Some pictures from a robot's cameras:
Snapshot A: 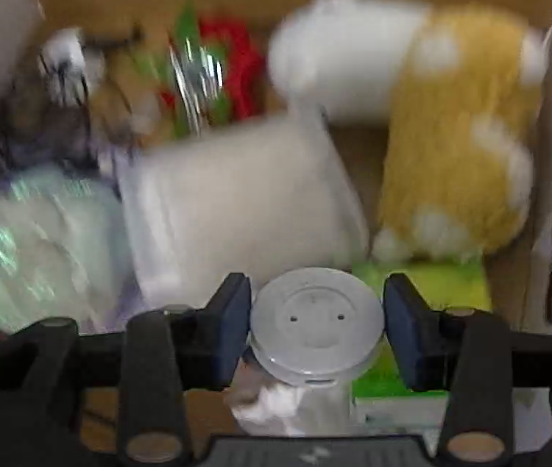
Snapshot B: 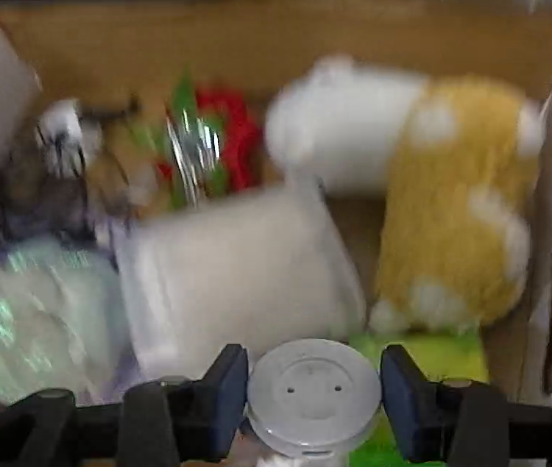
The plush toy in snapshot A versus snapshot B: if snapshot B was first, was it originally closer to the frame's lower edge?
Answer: yes
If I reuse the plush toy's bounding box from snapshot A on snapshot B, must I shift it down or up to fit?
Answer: down
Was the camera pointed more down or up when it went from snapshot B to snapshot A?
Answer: down
